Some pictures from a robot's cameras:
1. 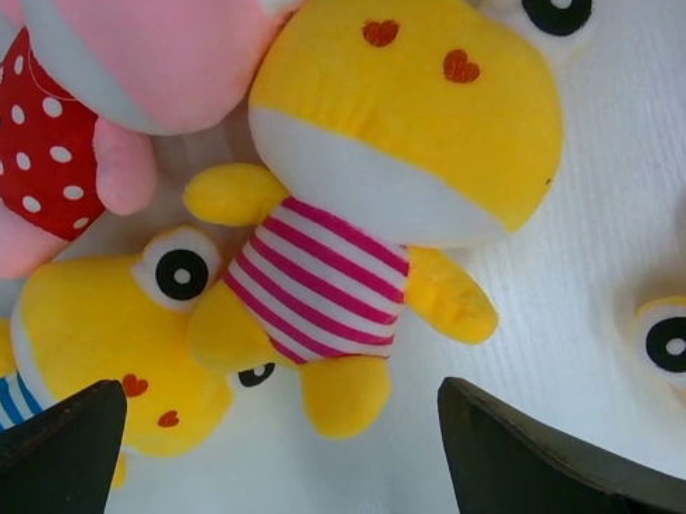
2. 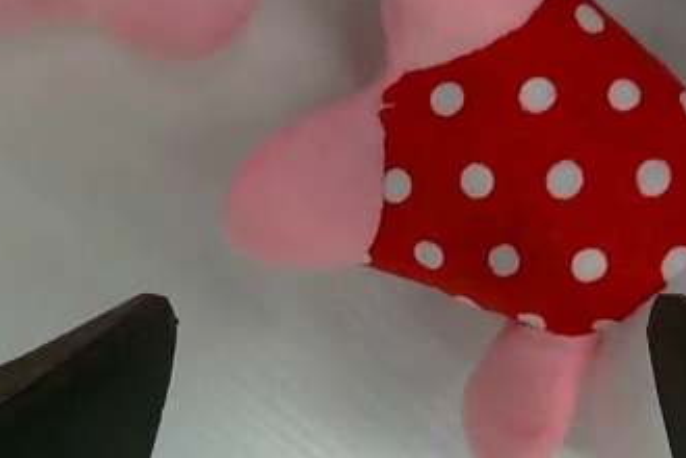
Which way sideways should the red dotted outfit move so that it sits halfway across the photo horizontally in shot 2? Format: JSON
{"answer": "left"}

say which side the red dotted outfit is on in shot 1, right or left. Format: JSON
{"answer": "left"}

